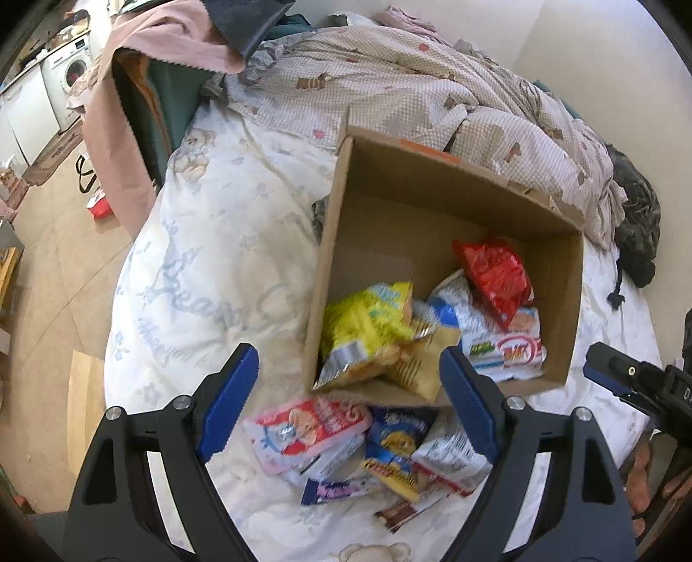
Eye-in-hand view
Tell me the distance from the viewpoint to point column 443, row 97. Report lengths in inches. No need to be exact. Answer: 16
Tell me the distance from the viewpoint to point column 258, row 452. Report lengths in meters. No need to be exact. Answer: 0.19
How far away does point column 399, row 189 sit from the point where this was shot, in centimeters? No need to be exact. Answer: 24
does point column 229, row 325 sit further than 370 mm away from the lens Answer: no
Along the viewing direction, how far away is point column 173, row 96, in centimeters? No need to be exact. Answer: 28
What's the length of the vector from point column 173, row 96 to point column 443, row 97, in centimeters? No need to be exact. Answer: 48
